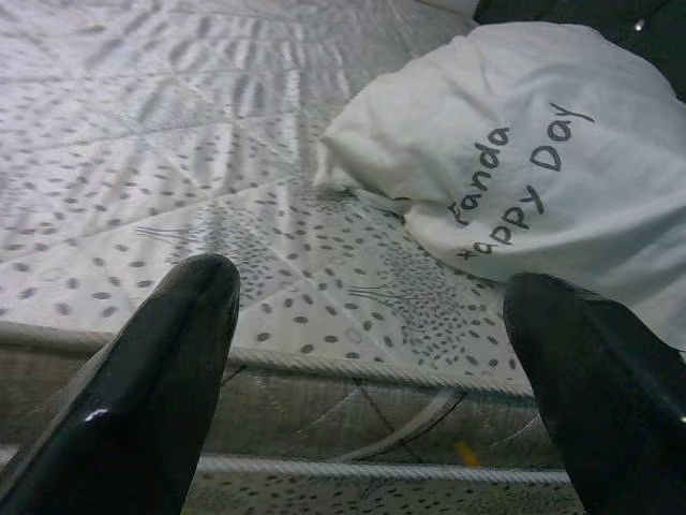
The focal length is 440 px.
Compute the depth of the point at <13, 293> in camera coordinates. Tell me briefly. Depth: 9.1 inches.
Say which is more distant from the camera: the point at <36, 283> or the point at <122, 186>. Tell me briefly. The point at <122, 186>, by depth.
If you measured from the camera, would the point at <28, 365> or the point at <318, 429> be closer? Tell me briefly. the point at <28, 365>
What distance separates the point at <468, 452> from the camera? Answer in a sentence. It's 11.5 inches away.
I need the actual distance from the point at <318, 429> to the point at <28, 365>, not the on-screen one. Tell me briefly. ~6.2 inches
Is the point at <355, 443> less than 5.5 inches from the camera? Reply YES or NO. NO.
